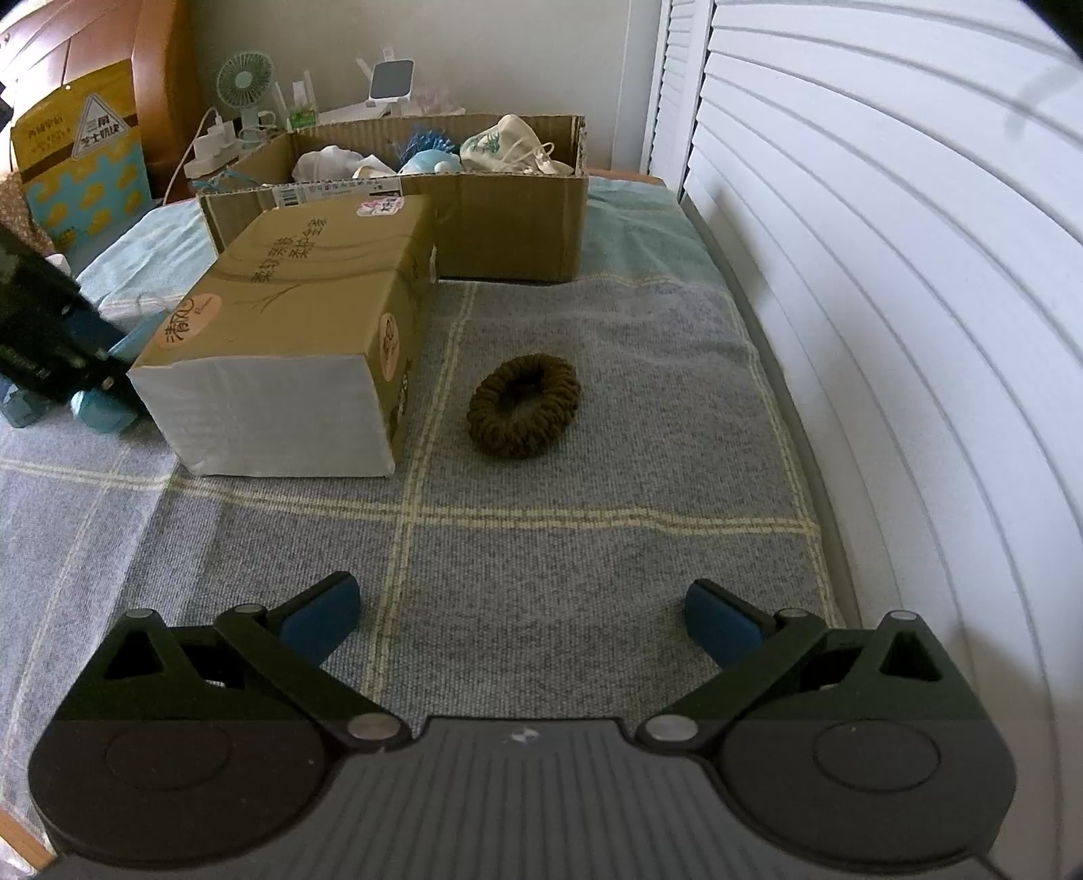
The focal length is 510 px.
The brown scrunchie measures 4.7 cm across.
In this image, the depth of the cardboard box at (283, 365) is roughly 14.0 cm.
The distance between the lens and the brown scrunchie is 19.1 cm.
